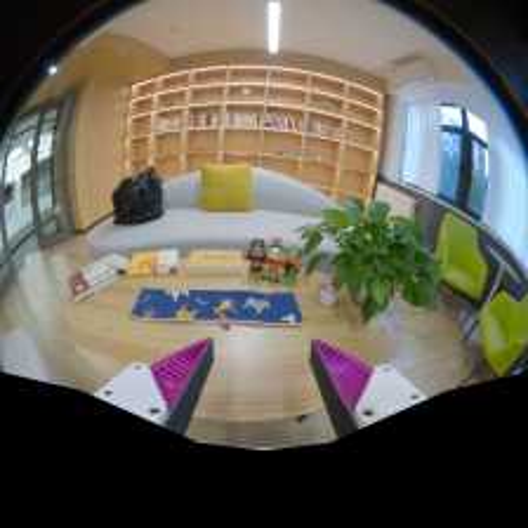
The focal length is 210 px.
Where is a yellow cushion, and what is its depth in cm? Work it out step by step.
Location: (227, 189)
Edges: (203, 188), (251, 188)
Span in pixels = 251 - 203 = 48 px
Physical span ≈ 35.5 cm
Depth = focal length * physical span / span in pixels = 210 * 35.5 / 48 = 155.3 cm
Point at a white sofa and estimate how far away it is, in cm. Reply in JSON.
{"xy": [201, 227], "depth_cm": 119.5}
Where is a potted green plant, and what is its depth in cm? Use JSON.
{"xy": [366, 248], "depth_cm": 47.6}
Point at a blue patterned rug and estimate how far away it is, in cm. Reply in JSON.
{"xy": [215, 305], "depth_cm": 57.6}
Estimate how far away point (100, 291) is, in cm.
54.1
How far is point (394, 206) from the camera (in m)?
2.20
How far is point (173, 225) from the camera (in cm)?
119.7
